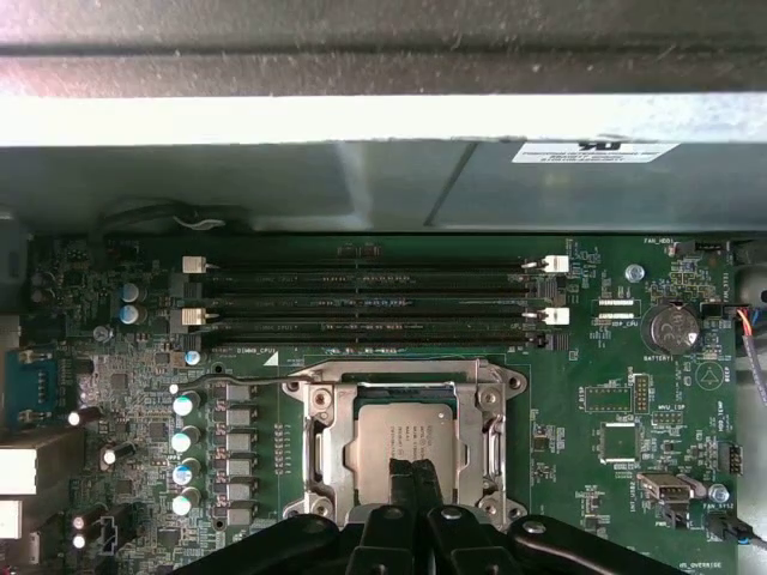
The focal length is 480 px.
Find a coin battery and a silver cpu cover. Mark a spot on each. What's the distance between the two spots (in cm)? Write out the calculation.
Coin battery: pixel (671, 330), depth ≈ 19.6 cm
Silver cpu cover: pixel (330, 449), depth ≈ 19.3 cm
Offset across the image ≈ 15.0 cm
Depth offset = 19.6 − 19.3 = 0.3 cm
Total distance = √(offset across the image² + depth offset²) = √(15.0² + 0.3²) = 15.0 cm
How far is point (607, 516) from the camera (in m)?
0.201
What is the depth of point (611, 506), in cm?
20.1
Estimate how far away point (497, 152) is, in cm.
9.7
